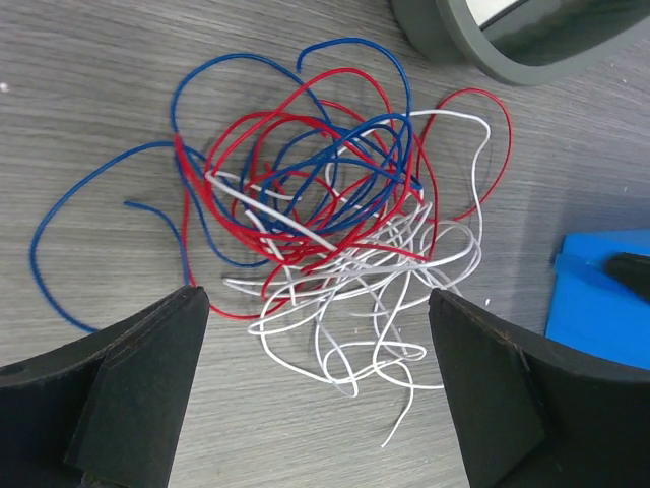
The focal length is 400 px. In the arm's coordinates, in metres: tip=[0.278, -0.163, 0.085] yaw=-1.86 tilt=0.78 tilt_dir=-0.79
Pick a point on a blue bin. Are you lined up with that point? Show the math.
Blue bin: pixel (599, 319)
Where the gripper would land if lowered vertically: (260, 255)
Gap right in the image ≈ 0.245 m
Gap up in the image ≈ -0.065 m
Image right, in the arm's axes = (cos(yaw), sin(yaw)) = (cos(-1.86), sin(-1.86)) = (-0.285, -0.958)
Image up, in the arm's axes = (-sin(yaw), cos(yaw)) = (0.958, -0.285)
Move = gap right · image right + gap up · image up = 0.245 · (-0.285, -0.958) + (-0.065) · (0.958, -0.285) = (-0.132, -0.216) m
Goal = tip + move = (0.278, -0.163) + (-0.132, -0.216) = (0.146, -0.379) m
Length of the move = √((-0.132)² + (-0.216)²) = 0.253 m
Lined up (within 0.02 m)? 0.253 ≥ 0.02, so no
